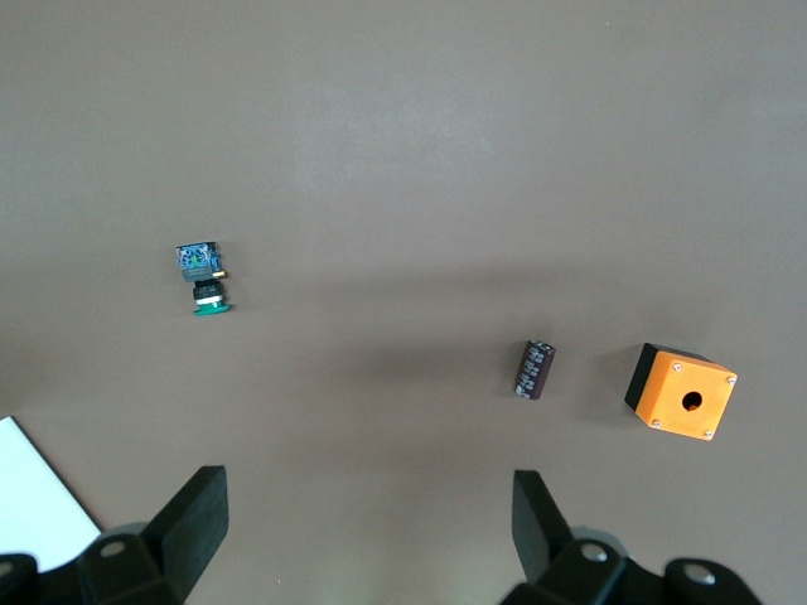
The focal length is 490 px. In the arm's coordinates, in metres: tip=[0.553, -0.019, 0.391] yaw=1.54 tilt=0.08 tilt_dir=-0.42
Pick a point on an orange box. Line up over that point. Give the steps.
Orange box: at (679, 391)
Going straight down, the gripper lands at: (403, 292)
Offset right in the image ≈ 0.285 m
Offset up in the image ≈ -0.096 m
Image right, in the arm's axes = (cos(yaw), sin(yaw)) = (cos(1.54), sin(1.54)) = (0.031, 1.000)
Image up, in the arm's axes = (-sin(yaw), cos(yaw)) = (-1.000, 0.031)
Move = offset right * image right + offset up * image up = 0.285 * (0.031, 1.000) + (-0.096) * (-1.000, 0.031) = (0.105, 0.282) m
Goal = tip + move = (0.553, -0.019) + (0.105, 0.282) = (0.658, 0.263) m
Length of the move = sqrt(0.105^2 + 0.282^2) = 0.301 m
Lined up to begin with (within 0.02 m)? 0.301 >= 0.02, so no
